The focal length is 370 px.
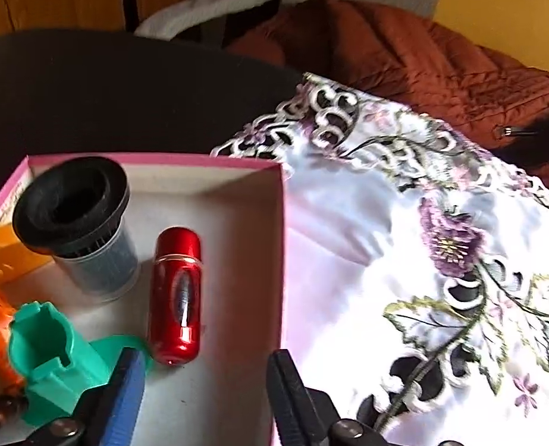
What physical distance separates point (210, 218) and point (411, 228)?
0.448 ft

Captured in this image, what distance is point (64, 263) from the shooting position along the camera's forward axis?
0.152 metres

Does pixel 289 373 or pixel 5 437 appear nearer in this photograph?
pixel 289 373

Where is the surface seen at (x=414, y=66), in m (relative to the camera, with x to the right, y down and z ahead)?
(0.230, -0.249, 0.515)

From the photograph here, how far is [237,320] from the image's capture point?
18.2cm

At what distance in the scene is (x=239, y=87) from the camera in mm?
352

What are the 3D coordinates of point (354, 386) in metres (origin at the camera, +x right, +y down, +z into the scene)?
(0.044, 0.081, 0.172)

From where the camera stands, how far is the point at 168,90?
1.121ft

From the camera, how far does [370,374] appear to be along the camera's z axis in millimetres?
177

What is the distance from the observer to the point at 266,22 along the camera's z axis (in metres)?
0.714

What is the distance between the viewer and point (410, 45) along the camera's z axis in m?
0.547

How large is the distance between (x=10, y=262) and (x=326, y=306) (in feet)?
0.615

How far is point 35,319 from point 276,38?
691mm

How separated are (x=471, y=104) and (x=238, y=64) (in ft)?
1.158

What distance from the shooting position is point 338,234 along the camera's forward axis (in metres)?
0.228

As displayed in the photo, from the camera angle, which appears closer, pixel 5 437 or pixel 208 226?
pixel 5 437

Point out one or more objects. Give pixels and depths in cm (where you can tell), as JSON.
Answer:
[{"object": "black-capped cup", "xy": [79, 227], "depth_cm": 13.6}, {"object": "floral tablecloth", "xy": [474, 292], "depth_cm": 21.7}, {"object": "red metal cylinder", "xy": [177, 301], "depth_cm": 16.2}, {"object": "brown jacket", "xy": [445, 84], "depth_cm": 51.3}, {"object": "pink-rimmed box", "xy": [276, 263]}]

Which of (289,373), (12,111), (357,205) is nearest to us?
(289,373)
